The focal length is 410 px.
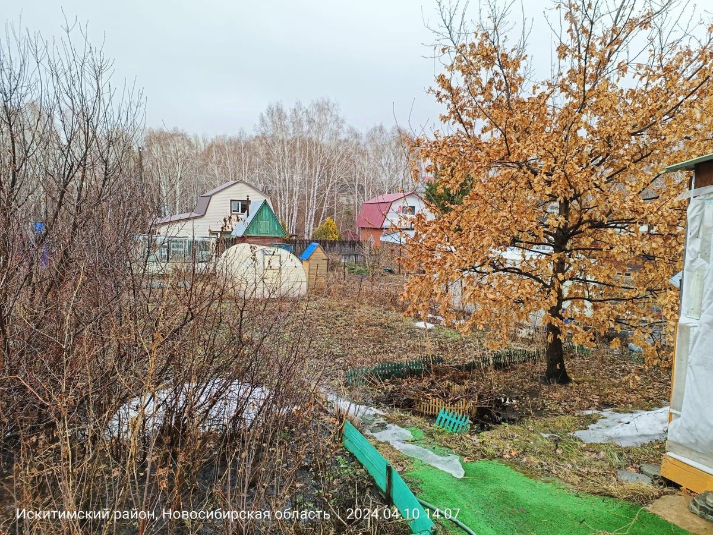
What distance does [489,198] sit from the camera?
20.4ft

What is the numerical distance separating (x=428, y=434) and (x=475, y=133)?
4661 mm

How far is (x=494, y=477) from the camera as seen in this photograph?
4.11 m

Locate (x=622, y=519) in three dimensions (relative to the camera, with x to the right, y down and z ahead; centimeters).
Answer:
(221, 209, 343)

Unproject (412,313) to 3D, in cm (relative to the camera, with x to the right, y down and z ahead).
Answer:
(86, 70, 631)

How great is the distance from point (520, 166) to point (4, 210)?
6.25 meters

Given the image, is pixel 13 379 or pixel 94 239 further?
pixel 94 239

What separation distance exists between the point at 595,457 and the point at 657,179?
4.43m

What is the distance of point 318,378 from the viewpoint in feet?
13.3

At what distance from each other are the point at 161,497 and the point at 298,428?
45.5 inches

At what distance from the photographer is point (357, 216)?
38844 mm

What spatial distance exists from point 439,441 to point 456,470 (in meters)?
0.70

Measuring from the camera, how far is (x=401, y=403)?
6.07 meters

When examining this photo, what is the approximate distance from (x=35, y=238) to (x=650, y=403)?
8.48 meters

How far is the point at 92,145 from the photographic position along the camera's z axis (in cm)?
495

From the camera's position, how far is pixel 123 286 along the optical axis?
3807mm

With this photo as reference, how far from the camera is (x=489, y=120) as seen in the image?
648 centimetres

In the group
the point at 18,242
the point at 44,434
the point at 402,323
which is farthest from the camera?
the point at 402,323

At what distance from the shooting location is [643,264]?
250 inches

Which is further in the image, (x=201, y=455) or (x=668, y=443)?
(x=668, y=443)

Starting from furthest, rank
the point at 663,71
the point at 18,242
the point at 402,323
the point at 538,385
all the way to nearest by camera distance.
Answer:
the point at 402,323, the point at 538,385, the point at 663,71, the point at 18,242

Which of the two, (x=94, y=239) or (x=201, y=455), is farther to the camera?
(x=94, y=239)

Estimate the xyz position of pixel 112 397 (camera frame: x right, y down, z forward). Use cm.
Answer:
(-190, 101, 322)
